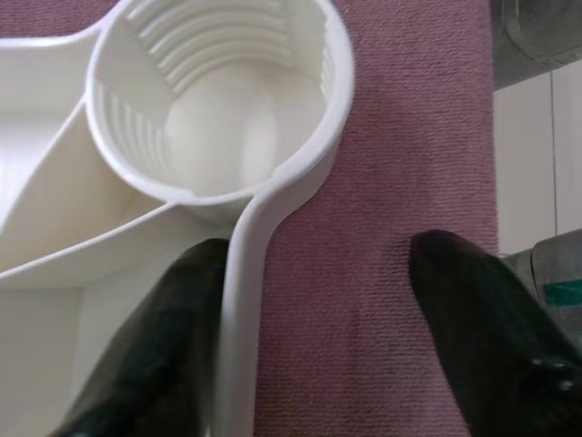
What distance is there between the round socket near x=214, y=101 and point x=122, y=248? 5.1 cm
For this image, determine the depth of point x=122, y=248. 8.8 cm
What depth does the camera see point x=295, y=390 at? 9.5 cm
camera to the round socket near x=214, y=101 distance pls 11.1 cm
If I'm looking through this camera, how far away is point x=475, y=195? 10.1 cm
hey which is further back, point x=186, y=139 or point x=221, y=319 point x=186, y=139
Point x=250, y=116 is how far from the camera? 11.1 cm
